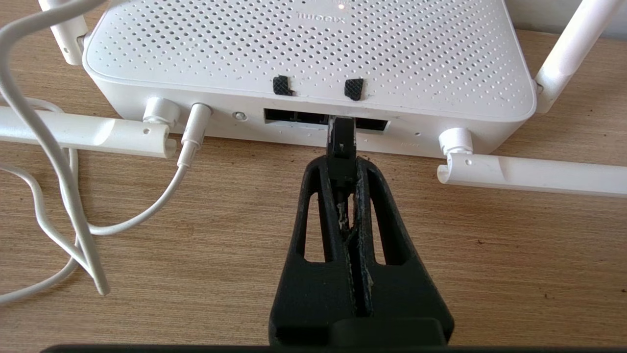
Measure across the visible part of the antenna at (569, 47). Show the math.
Physical size ≈ 1.5 cm
Edges: (558, 40), (584, 58)
Size in pixels = √((584 − 558)² + (58 − 40)²) = 32 px
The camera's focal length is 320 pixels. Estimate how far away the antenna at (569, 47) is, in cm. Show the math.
Distance = focal length × physical size ÷ size in pixels = 320 × 1.5 ÷ 32 = 15.0 cm
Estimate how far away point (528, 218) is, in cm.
16.2
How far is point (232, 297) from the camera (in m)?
0.134
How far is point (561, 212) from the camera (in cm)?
16.6
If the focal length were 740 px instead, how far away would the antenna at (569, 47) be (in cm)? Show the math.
Distance = focal length × physical size ÷ size in pixels = 740 × 1.5 ÷ 32 = 34.7 cm
